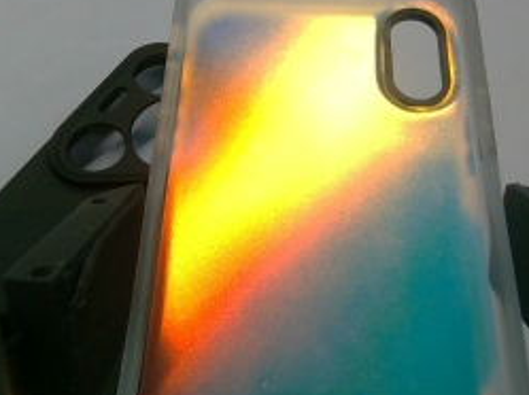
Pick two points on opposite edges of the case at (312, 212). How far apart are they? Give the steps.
Real span ≈ 6.6 cm
Opposite edges: (147, 212), (501, 214)
Span in pixels = √((501 - 147)² + (214 - 212)²) = 354 px
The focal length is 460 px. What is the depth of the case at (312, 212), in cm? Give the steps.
Distance = focal length × real span / span in pixels = 460 × 6.6 / 354 = 8.6 cm
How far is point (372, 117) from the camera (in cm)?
9.1
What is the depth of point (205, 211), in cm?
8.8
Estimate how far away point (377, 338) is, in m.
0.079
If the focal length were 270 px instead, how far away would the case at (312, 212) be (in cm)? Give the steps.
Distance = focal length × real span / span in pixels = 270 × 6.6 / 354 = 5.0 cm
